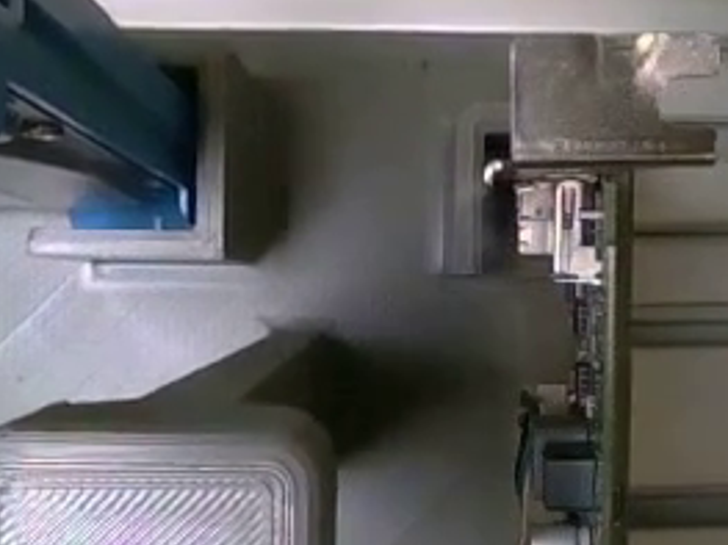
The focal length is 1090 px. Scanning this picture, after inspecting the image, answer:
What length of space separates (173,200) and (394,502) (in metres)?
0.078

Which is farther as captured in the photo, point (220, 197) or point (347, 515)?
point (347, 515)

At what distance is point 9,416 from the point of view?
22.8cm

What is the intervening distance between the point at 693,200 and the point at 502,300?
4.8 cm

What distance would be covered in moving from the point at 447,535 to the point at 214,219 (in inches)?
3.38

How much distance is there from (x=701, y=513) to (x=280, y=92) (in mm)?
127

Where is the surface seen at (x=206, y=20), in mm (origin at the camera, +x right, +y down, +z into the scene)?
(-33, -53, 234)

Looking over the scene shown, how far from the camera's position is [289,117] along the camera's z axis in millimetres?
228

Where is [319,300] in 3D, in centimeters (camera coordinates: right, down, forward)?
(-0.9, 0.6, 22.7)

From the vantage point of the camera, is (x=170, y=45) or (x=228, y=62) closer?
(x=228, y=62)

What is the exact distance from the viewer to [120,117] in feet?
0.495

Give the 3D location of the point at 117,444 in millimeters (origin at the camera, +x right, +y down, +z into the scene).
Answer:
(-19, 13, 87)

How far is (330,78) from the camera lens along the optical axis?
22.9 cm

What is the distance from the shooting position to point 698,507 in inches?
9.09

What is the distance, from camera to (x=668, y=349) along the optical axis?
23.2cm

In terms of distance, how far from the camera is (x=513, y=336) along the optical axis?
226mm

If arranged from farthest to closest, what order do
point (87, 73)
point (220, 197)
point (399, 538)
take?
point (399, 538) → point (220, 197) → point (87, 73)

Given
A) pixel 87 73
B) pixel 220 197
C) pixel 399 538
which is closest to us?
pixel 87 73

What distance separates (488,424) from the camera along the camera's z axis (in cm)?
22.6

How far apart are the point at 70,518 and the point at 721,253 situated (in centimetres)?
17.8

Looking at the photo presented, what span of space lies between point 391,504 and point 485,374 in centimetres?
3.3

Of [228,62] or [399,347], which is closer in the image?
[228,62]

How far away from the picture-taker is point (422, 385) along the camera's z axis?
0.226m
